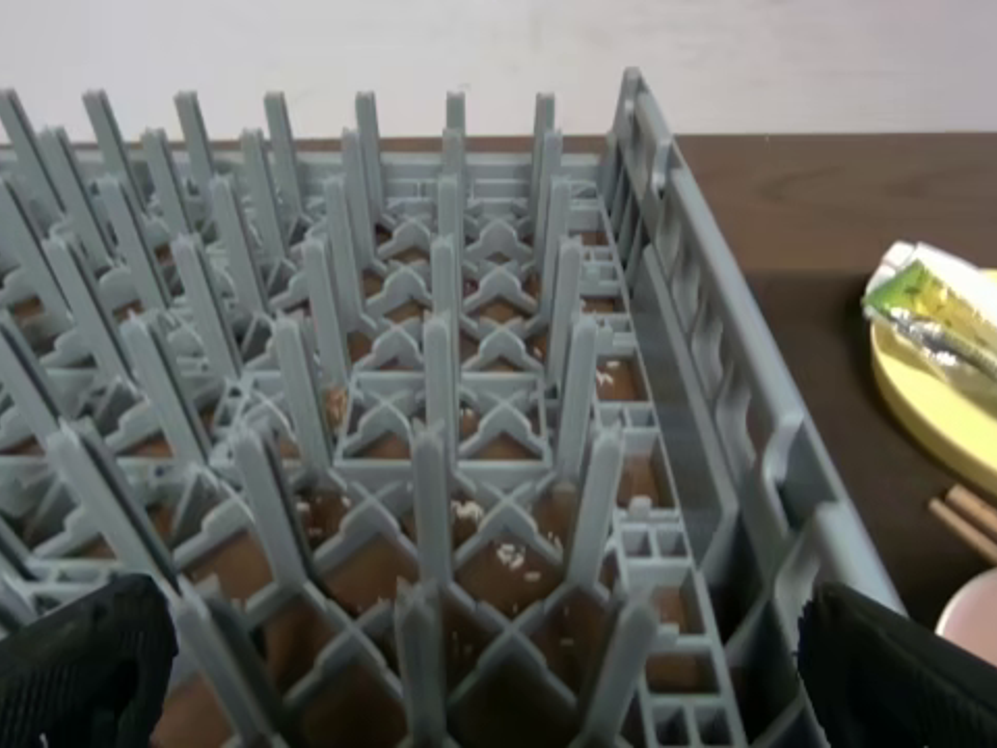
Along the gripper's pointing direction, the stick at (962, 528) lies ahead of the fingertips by 15.0 cm.
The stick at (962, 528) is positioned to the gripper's right.
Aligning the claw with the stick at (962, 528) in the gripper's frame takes 19.8 cm right and 10.6 cm down.
